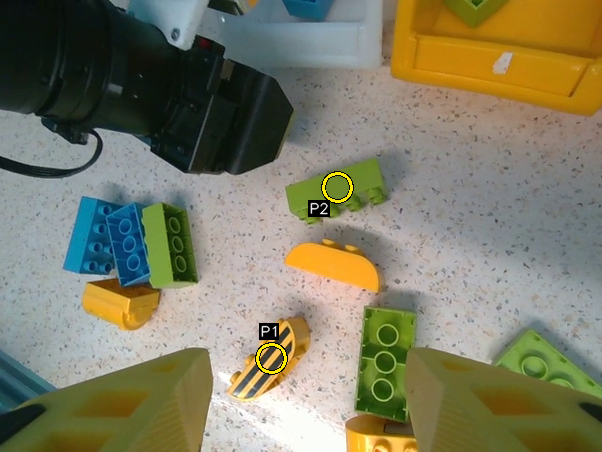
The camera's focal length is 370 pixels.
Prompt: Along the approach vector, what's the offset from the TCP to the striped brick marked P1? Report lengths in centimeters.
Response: 10.5 centimeters more.

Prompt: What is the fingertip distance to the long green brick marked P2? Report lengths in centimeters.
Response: Estimated at 15.9 centimeters.

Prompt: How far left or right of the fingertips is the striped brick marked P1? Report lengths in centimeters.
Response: Best guess: 2.2 centimeters to the left.

